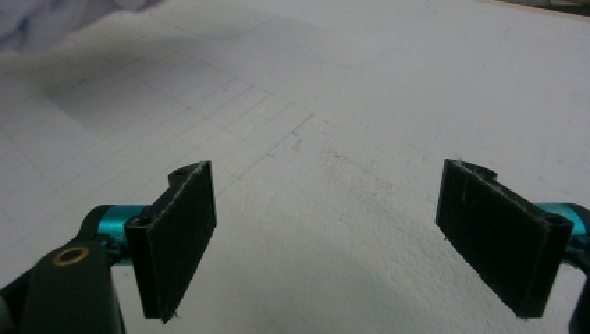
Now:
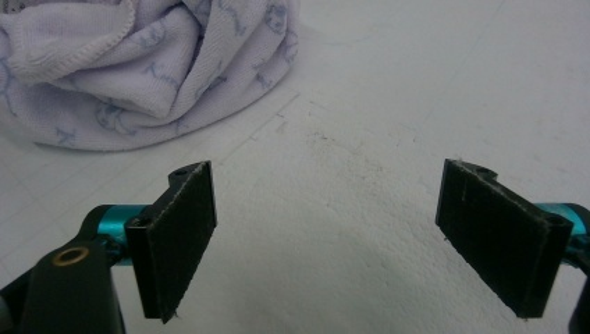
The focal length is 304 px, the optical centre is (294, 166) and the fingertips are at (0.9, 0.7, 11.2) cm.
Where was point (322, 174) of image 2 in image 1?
[334, 190]
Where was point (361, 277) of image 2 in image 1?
[371, 288]
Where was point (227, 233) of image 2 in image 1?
[245, 243]
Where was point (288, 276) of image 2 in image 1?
[303, 285]
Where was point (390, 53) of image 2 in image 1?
[400, 76]
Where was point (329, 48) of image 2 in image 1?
[341, 70]
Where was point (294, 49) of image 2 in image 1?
[307, 71]
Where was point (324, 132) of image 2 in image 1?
[337, 151]
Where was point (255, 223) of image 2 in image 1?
[271, 235]
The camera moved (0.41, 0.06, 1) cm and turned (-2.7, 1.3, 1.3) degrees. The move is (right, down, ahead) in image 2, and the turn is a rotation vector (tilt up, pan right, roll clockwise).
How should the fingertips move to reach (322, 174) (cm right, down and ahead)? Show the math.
In image 1: (334, 190)
Lens distortion: small
Corrected for the turn = (334, 190) rotated by (2.7, -1.3, -1.3) degrees = (327, 175)
Parallax in x = 327 - 322 = 5 px, too small to triangulate
Depth by eye: about 15.4 cm
Right of the camera = (x - centre x) * depth / focal length = (322 - 294) * 15.4 / 304 = 1.4 cm
Down from the camera = (y - centre y) * depth / focal length = (174 - 166) * 15.4 / 304 = 0.4 cm
From the fingertips = (right, down, depth) - fingertips = (1.4, 0.4, 15.4) - (0.9, 0.7, 11.2) = (0.5, -0.3, 4.2) cm
Between the fingers? no
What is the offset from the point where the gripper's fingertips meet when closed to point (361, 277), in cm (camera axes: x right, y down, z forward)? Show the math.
In image 1: (371, 288)
Lens distortion: small
Corrected for the turn = (371, 288) rotated by (2.7, -1.3, -1.3) degrees = (365, 269)
Parallax in y = 269 - 277 = -8 px, too small to triangulate
Depth by eye: about 12.1 cm
Right of the camera = (x - centre x) * depth / focal length = (361 - 294) * 12.1 / 304 = 2.7 cm
Down from the camera = (y - centre y) * depth / focal length = (277 - 166) * 12.1 / 304 = 4.4 cm
From the fingertips = (right, down, depth) - fingertips = (2.7, 4.4, 12.1) - (0.9, 0.7, 11.2) = (1.8, 3.7, 0.9) cm
Between the fingers? no
